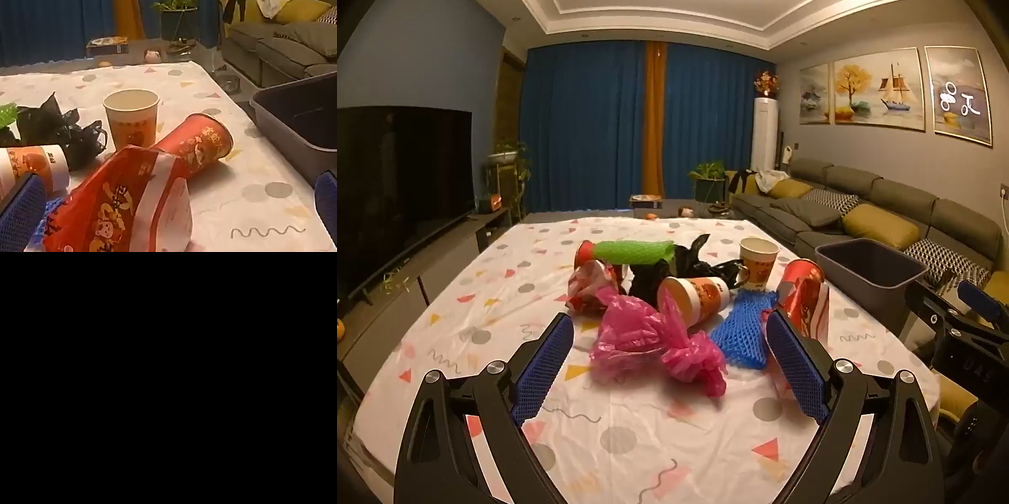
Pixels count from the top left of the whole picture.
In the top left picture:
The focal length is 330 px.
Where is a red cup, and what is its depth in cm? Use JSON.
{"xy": [195, 144], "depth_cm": 36.3}
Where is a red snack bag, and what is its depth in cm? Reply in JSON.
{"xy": [121, 237], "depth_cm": 23.7}
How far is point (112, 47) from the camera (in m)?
1.959
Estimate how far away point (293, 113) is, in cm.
54.0
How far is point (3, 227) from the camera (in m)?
0.075
